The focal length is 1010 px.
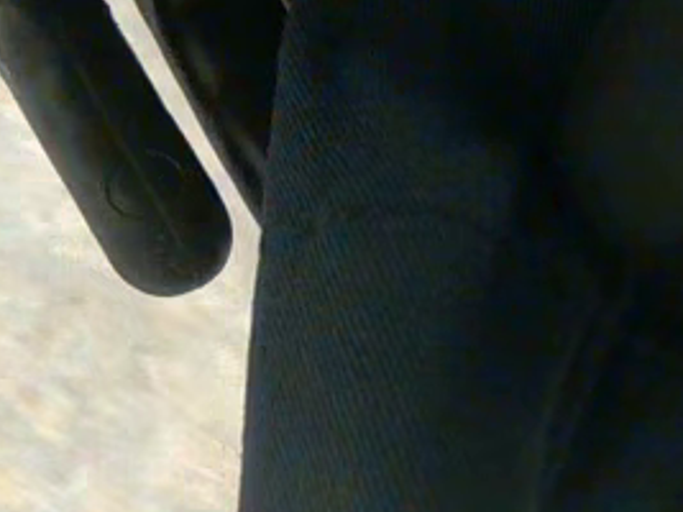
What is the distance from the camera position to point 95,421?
64.9cm

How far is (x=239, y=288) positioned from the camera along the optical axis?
0.672 metres

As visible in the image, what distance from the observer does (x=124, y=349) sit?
0.653 metres

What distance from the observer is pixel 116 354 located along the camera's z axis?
652mm
